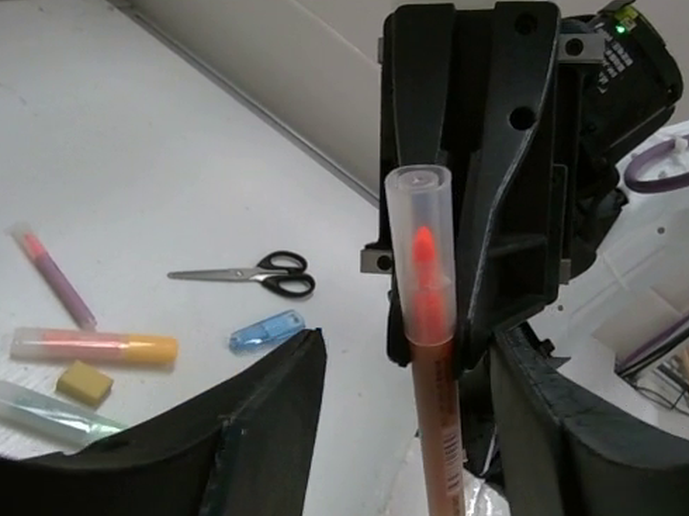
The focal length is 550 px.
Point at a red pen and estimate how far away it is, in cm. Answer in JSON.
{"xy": [418, 190], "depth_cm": 10.2}
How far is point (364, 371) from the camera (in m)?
0.599
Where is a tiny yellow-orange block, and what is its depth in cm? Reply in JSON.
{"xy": [87, 384], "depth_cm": 42.0}
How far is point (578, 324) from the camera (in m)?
0.529
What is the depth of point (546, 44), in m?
0.165
